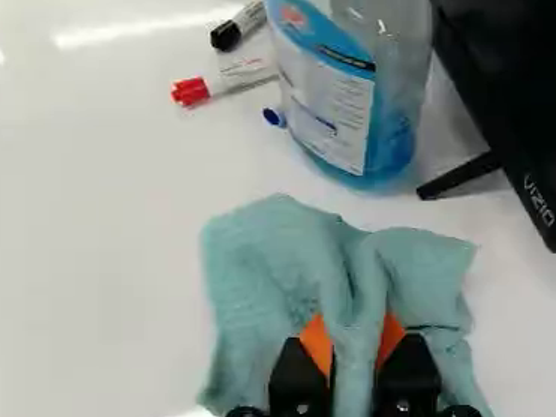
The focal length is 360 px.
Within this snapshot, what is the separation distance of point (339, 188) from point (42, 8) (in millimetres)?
397

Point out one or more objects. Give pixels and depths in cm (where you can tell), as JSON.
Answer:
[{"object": "markers", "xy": [239, 74], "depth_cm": 33.9}, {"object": "towel", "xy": [258, 263]}]

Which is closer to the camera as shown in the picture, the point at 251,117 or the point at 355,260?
the point at 355,260

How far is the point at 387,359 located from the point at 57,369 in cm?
20.2

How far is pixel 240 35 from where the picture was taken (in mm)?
380

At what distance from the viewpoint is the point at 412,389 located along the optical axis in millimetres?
105

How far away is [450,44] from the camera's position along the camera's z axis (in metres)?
0.25

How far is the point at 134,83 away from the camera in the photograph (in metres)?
0.37

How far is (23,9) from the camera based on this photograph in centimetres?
46.4

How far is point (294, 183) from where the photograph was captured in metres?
0.28

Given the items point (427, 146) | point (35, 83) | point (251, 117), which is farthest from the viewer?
point (35, 83)

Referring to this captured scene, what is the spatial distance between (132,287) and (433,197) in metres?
0.21

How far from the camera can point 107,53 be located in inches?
15.78

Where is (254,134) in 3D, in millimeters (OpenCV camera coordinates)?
(-17, -59, 313)

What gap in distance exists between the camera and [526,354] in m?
0.18

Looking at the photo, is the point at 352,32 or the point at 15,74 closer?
the point at 352,32

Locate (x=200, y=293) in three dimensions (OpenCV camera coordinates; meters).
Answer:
(-0.049, 0.055, 0.238)

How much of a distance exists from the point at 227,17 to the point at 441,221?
309 millimetres
